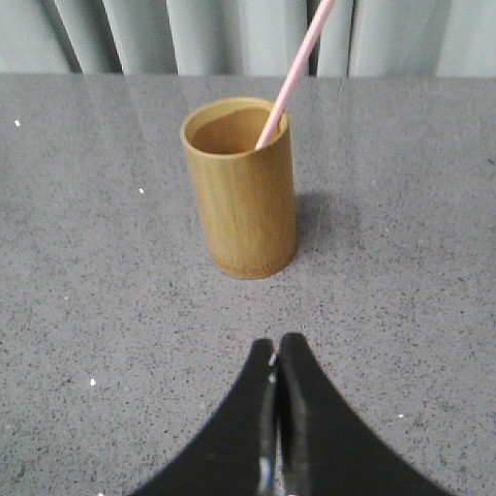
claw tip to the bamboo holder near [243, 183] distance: 24.8 cm
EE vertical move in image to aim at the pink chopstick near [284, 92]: up
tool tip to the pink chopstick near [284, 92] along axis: 28.4 cm
